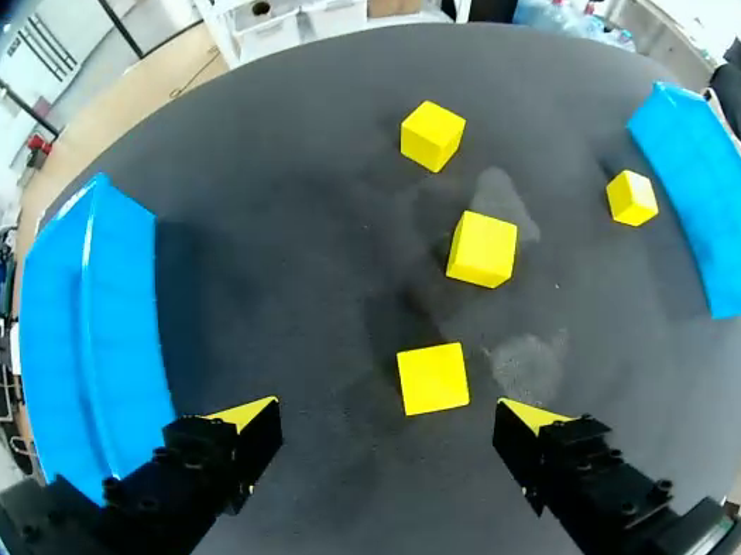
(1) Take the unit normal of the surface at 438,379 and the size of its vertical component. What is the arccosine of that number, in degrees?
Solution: 4
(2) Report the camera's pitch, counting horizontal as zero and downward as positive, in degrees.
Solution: 75
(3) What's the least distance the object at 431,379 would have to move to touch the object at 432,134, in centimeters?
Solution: 10.6
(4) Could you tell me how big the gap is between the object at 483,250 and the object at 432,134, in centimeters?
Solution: 4.2
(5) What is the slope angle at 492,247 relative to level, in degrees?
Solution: 5
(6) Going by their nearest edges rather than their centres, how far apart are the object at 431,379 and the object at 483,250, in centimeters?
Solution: 3.6
